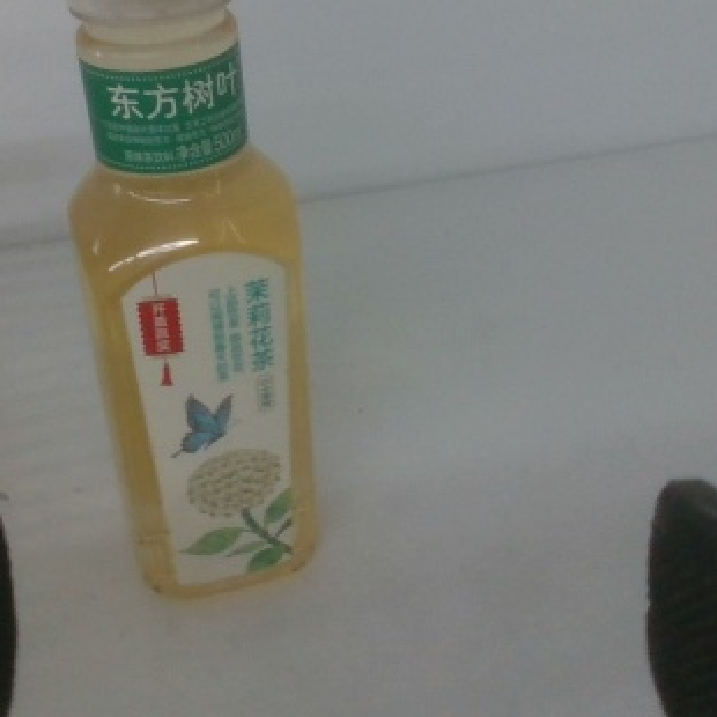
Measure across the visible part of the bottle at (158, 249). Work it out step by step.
Actual span ≈ 5.8 cm
Opposite edges: (78, 265), (297, 224)
Span in pixels = sqrt((297 - 78)^2 + (265 - 224)^2) = 223 px
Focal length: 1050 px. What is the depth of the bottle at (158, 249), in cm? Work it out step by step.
Distance = focal length * actual span / span in pixels = 1050 * 5.8 / 223 = 27.3 cm
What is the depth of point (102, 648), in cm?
32.3
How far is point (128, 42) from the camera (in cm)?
24.5
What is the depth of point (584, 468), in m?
0.373
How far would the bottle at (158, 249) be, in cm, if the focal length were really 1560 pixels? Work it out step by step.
Distance = focal length * actual span / span in pixels = 1560 * 5.8 / 223 = 40.6 cm
